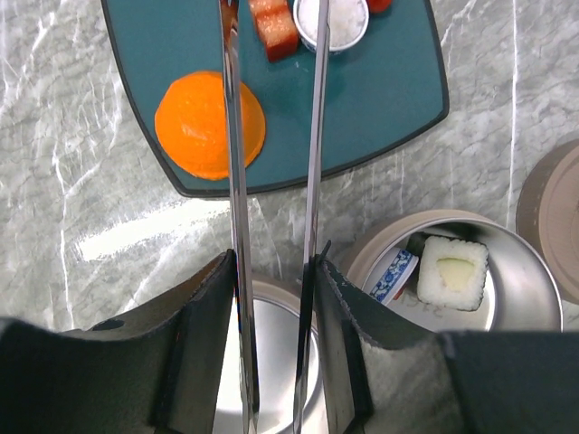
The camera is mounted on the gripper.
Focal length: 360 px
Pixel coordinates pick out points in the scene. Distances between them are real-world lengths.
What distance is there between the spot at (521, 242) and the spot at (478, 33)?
14.7 cm
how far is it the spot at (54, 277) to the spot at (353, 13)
23.8 cm
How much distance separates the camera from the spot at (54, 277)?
22.0 cm
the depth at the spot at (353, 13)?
19.4 cm
